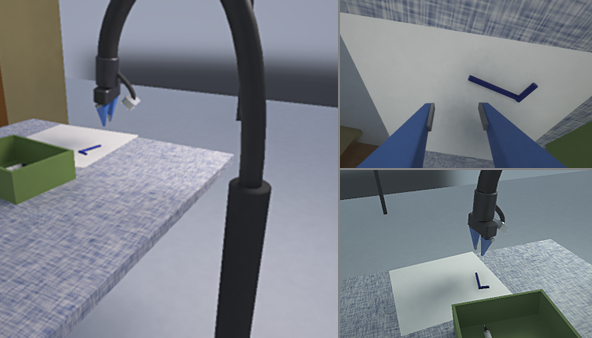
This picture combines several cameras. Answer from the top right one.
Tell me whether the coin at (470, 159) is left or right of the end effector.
right
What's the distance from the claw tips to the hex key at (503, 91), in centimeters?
8.8 cm
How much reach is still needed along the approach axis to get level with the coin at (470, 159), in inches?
3.4 in
